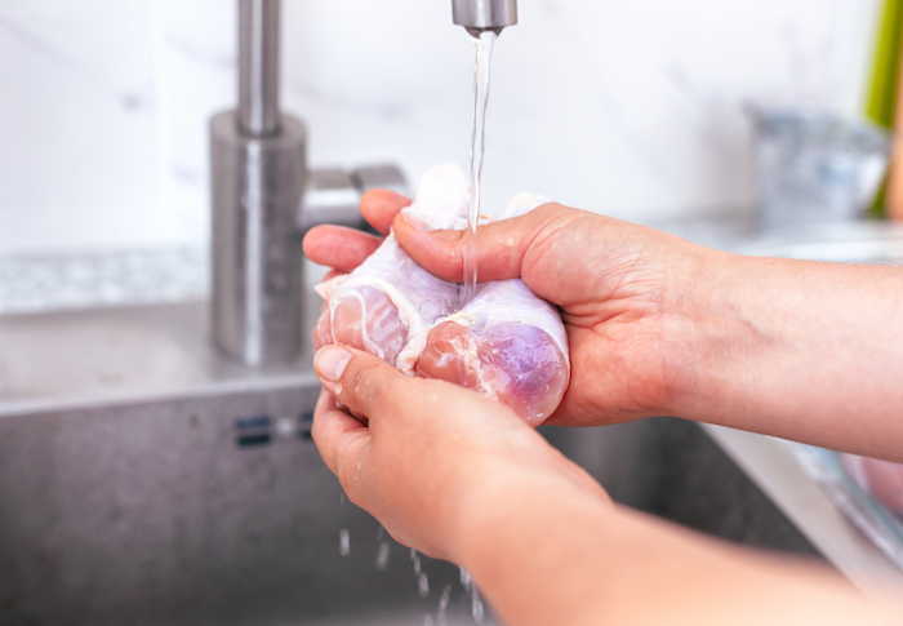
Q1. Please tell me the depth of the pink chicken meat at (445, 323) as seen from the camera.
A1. 20.7 in

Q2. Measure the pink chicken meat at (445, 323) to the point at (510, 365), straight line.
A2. 1.4 in

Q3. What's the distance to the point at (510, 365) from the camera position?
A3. 20.2 in

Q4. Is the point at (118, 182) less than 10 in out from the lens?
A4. no

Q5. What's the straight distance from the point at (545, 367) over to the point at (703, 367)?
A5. 3.3 in

